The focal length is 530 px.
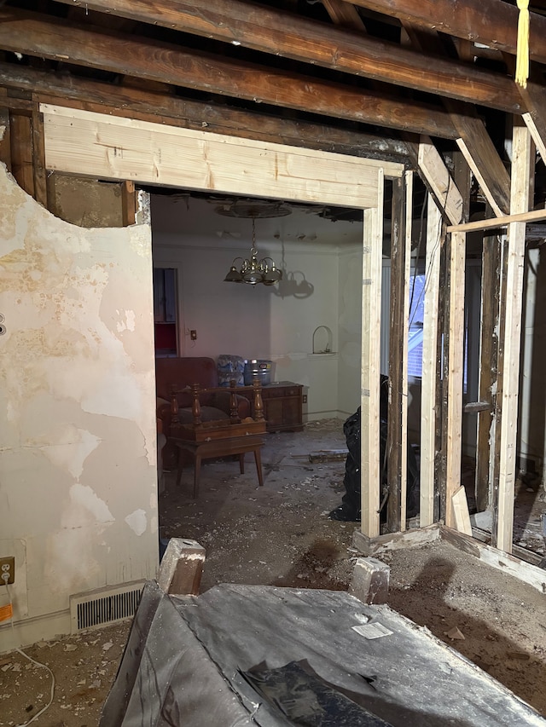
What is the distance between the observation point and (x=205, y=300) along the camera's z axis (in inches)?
292

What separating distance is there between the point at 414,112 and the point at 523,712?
2587 millimetres

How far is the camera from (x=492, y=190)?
122 inches

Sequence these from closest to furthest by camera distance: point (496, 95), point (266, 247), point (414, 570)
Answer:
point (496, 95), point (414, 570), point (266, 247)

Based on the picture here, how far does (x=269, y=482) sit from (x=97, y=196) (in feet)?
10.7

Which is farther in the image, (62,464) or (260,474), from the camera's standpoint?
(260,474)

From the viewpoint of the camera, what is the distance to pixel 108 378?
2652 millimetres

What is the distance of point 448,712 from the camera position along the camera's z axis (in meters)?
1.29

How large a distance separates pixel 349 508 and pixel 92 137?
3.13 m

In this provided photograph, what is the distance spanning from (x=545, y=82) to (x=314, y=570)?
3008 mm

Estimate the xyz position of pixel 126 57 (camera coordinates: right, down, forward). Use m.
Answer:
(-0.58, -1.21, 2.09)

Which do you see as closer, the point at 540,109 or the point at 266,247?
the point at 540,109

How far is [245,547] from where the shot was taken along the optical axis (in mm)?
3664

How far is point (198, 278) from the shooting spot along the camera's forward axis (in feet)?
24.1

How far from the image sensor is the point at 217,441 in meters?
4.68

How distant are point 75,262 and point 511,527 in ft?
9.56

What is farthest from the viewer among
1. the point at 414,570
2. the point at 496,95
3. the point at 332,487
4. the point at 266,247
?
the point at 266,247

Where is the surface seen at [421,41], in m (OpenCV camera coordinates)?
(0.66, -1.43, 2.35)

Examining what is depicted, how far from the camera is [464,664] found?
1.49 metres

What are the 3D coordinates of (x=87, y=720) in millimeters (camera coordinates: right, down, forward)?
(-739, 1424, 2109)

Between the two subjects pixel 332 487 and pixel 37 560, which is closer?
pixel 37 560

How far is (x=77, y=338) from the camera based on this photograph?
2.56m

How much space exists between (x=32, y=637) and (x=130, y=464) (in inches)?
35.8
